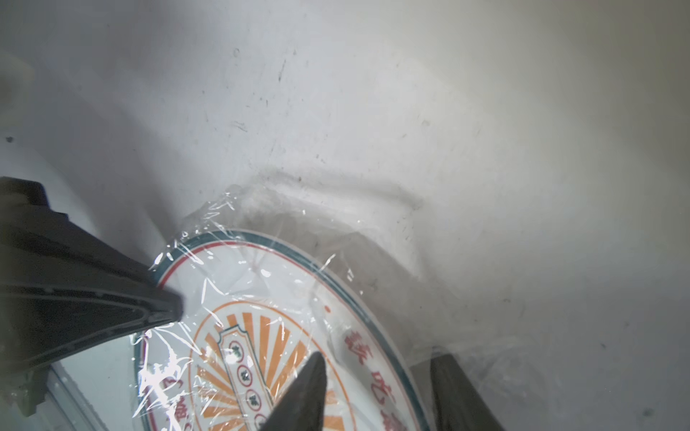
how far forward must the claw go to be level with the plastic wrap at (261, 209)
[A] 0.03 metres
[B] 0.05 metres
[B]
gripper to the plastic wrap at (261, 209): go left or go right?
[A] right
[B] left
[B]
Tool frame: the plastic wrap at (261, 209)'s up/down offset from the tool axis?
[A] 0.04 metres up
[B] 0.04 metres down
[A]
